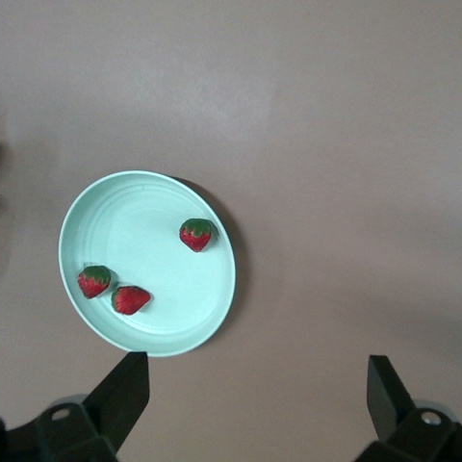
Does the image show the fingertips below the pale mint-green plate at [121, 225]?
yes

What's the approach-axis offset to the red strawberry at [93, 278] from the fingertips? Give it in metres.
0.232 m

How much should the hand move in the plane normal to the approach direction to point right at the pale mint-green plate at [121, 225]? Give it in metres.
0.165 m left; 0.051 m up

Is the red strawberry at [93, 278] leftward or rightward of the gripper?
left

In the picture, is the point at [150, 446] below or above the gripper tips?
below

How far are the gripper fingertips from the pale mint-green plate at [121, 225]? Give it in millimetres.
300 mm

